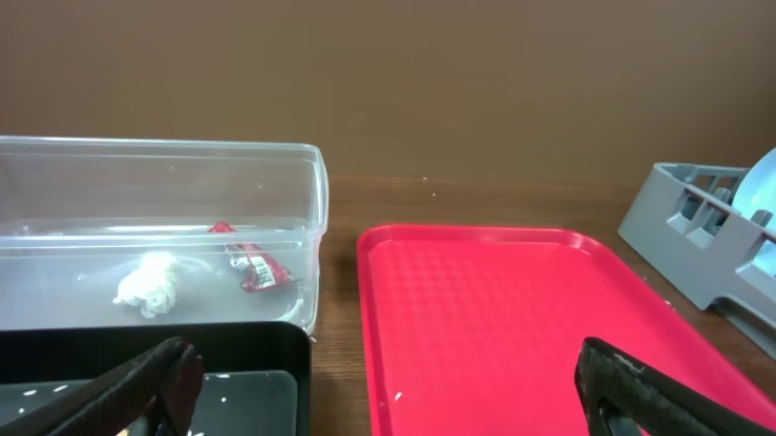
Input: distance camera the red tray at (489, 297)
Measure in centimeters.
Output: 38.3 cm
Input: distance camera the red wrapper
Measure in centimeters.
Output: 30.2 cm
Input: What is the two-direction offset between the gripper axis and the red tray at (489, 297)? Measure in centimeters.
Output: 9.8 cm right, then 16.5 cm down
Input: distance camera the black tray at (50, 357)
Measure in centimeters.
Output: 25.6 cm
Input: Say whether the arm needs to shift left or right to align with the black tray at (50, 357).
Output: left
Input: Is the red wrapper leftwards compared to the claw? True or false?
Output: true
